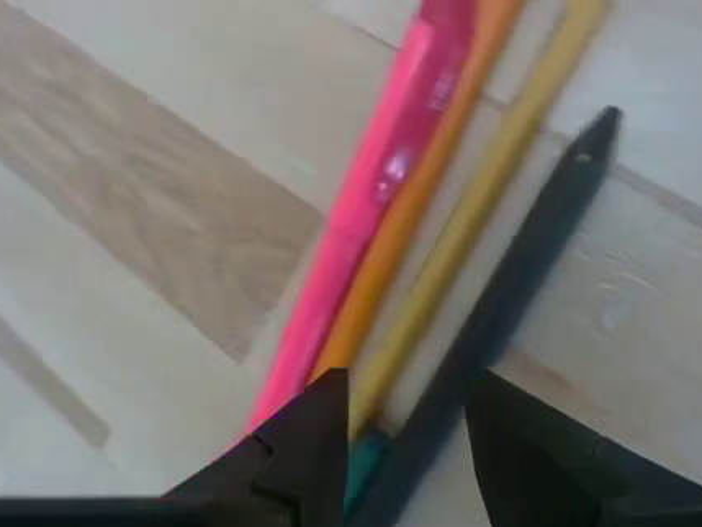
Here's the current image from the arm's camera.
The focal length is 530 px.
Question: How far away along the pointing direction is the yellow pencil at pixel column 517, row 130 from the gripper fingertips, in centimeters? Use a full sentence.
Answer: The remaining forward travel before the fingers are even with the yellow pencil at pixel column 517, row 130 is 2.6 centimeters.

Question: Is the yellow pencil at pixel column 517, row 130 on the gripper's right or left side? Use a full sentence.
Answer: From the hand's current position, the yellow pencil at pixel column 517, row 130 is to the right.

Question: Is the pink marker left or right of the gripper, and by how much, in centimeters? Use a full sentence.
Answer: Measured left/right from the fingertips, the pink marker sits 0.8 centimeters right.

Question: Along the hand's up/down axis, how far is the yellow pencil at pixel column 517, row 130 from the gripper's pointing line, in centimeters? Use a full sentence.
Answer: According to the wrist camera, the yellow pencil at pixel column 517, row 130 sits relative to the claw's center line at 5.0 centimeters up.

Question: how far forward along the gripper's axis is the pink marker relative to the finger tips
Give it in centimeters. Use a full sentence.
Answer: The approach depth from the fingertips to the pink marker is about 3.6 centimeters.

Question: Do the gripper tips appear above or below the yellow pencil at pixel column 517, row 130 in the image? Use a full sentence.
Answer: The gripper tips appear below the yellow pencil at pixel column 517, row 130 in the image.

